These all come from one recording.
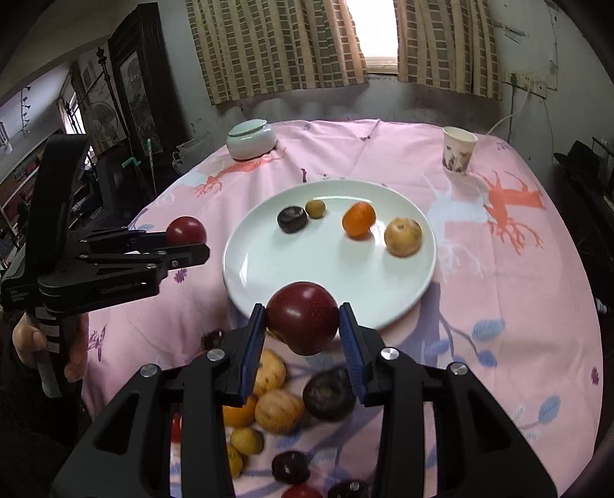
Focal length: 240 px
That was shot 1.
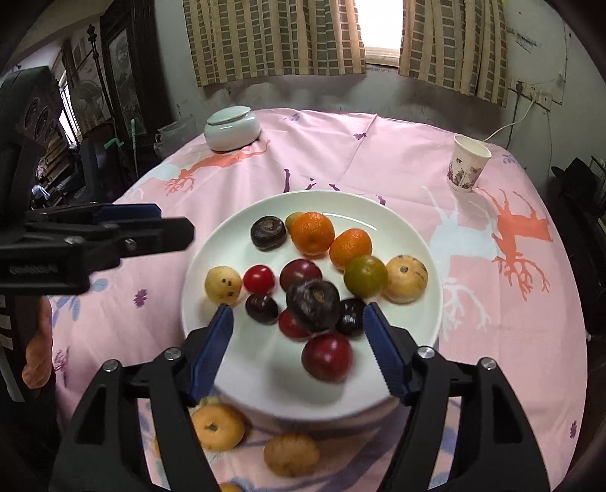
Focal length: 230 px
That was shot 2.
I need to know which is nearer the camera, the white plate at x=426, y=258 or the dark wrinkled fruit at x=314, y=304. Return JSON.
{"estimate": "dark wrinkled fruit"}

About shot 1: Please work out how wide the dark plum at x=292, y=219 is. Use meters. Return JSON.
{"estimate_m": 0.043}

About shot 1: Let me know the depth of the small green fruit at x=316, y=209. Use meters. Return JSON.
{"estimate_m": 0.332}

